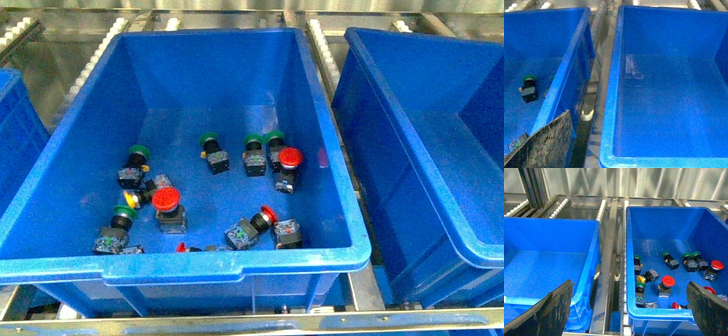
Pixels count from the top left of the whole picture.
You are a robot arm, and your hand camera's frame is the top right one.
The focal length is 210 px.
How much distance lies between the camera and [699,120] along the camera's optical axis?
0.50 meters

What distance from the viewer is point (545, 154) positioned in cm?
8.5

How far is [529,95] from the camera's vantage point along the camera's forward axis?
57.7 centimetres

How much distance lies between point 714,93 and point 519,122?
20.14 inches

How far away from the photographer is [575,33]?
50.7cm

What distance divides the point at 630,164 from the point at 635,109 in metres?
0.29

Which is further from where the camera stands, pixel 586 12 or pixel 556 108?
pixel 586 12

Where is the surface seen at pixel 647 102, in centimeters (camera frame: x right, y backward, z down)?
(8.5, -55.7, 5.0)

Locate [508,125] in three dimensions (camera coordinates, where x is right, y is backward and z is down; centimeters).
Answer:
(-25.3, -52.7, 9.8)

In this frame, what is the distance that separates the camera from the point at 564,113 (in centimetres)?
10.2

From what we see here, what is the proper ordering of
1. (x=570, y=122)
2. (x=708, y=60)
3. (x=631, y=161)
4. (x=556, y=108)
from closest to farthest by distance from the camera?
(x=570, y=122) < (x=631, y=161) < (x=556, y=108) < (x=708, y=60)

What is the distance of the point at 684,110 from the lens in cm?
53.0

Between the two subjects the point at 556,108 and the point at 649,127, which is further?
the point at 649,127

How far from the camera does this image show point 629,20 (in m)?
0.63

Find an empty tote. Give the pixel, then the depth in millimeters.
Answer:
(648, 163), 248 millimeters

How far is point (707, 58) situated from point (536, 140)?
0.71 metres

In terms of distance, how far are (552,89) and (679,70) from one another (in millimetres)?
423

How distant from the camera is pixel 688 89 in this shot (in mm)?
585
